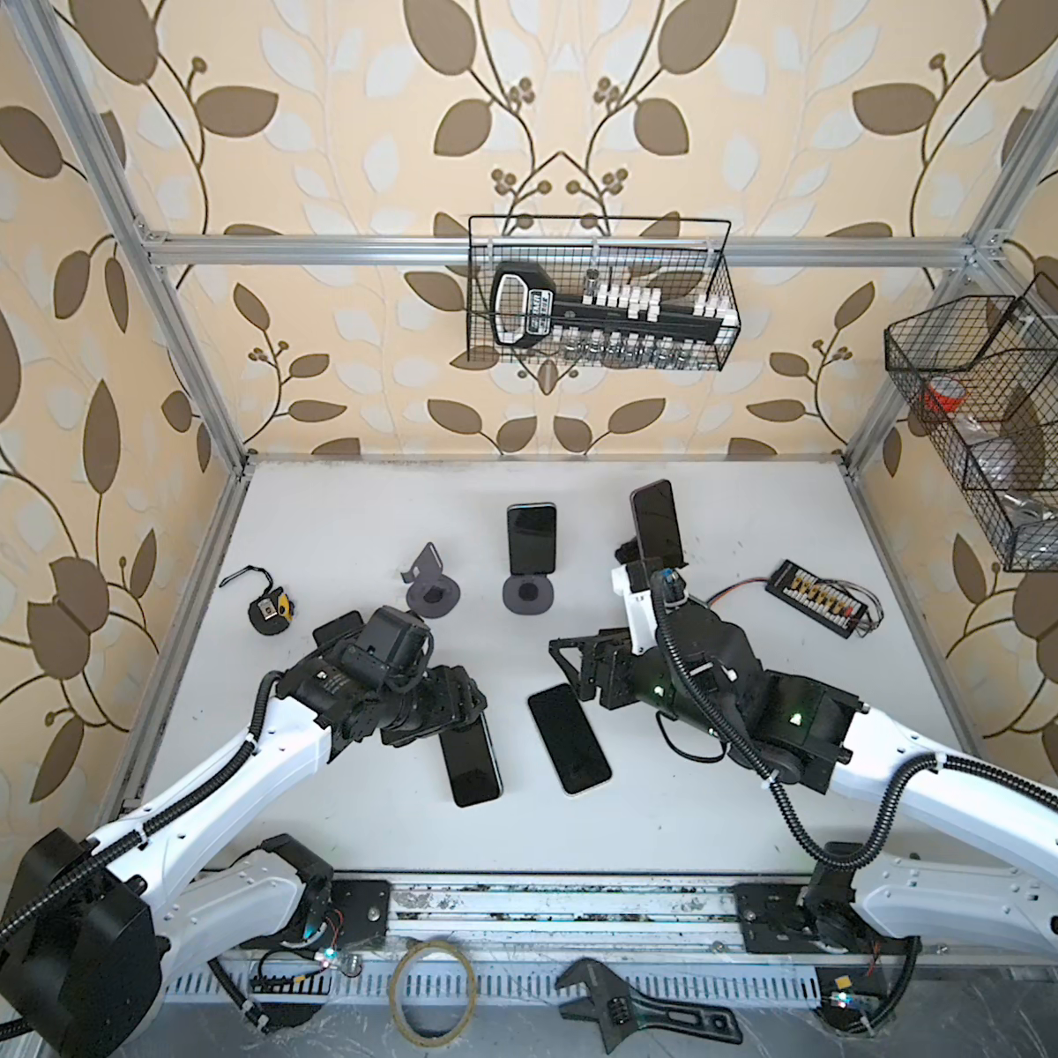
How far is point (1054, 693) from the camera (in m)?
0.818
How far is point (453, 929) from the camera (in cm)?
74.4
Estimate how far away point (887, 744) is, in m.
0.496
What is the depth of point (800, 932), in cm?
73.4
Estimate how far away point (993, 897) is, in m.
0.524
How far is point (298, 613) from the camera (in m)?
1.027
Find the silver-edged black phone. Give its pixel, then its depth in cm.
(580, 763), 85.6 cm
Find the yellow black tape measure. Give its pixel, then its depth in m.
(277, 609), 0.989 m
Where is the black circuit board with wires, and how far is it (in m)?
(814, 595), 1.017 m
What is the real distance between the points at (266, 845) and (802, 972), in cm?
60.1
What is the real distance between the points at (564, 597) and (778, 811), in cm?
56.2
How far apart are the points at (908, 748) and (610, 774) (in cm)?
43.3
